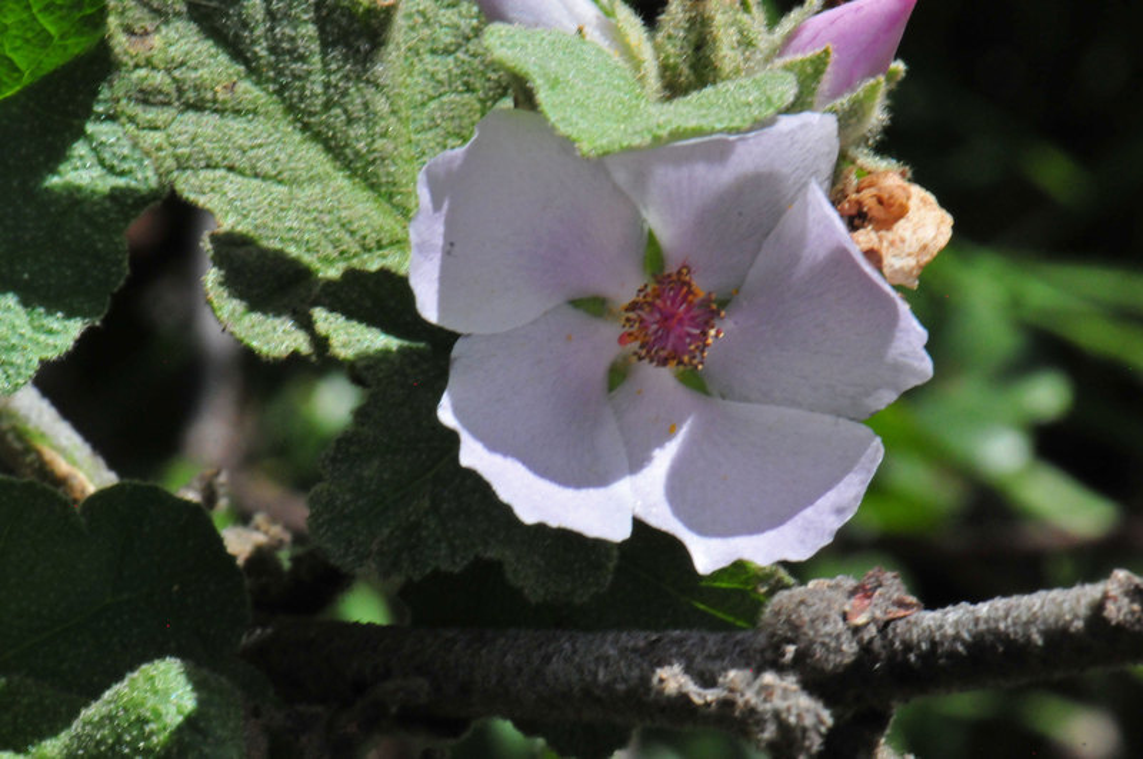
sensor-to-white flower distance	6.9 inches
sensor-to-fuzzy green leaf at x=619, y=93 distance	5.9 inches
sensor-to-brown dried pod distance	6.4 inches
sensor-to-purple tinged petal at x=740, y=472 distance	6.6 inches
